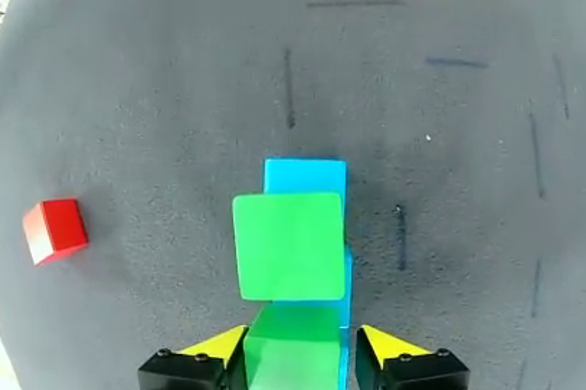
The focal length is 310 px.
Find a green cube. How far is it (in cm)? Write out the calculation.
Location: (287, 233)
Opposite edges: (236, 246), (343, 246)
Size in the image = 343 - 236 = 107 px
Real size ≈ 2.9 cm
Depth = focal length * real size / size in the image = 310 * 2.9 / 107 = 8.4 cm
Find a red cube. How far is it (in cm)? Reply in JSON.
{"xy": [53, 229], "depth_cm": 12.2}
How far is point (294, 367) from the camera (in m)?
0.08
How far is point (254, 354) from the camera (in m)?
0.08
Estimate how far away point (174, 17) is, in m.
0.13
